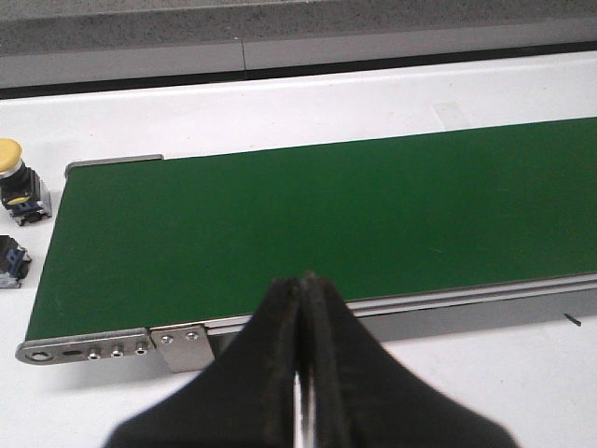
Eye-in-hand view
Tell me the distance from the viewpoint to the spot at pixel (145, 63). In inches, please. 20.9 inches
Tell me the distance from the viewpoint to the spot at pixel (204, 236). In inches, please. 13.1 inches
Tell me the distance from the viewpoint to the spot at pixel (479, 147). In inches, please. 15.2 inches
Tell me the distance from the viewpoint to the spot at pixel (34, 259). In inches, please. 15.7 inches
